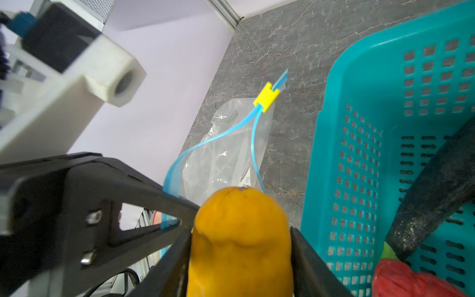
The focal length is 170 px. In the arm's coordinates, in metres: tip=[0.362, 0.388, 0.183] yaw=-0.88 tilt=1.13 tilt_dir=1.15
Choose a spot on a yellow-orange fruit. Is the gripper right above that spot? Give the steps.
Yellow-orange fruit: pixel (239, 239)
Spot straight below the gripper: (238, 238)
Gap right in the picture ≈ 0.017 m
Gap up in the picture ≈ 0.000 m
Picture right, in the arm's axes = (cos(yaw), sin(yaw)) = (cos(-0.88), sin(-0.88)) = (0.637, -0.771)
Picture up, in the arm's axes = (-sin(yaw), cos(yaw)) = (0.771, 0.637)
Move = gap right × picture right + gap up × picture up = 0.017 × (0.637, -0.771) + 0.000 × (0.771, 0.637) = (0.011, -0.013) m
Target = tip + move = (0.362, 0.388) + (0.011, -0.013) = (0.373, 0.375) m
Length of the move = √(0.011² + (-0.013)²) = 0.017 m
Lined up (within 0.02 m)? 0.017 < 0.02, so yes
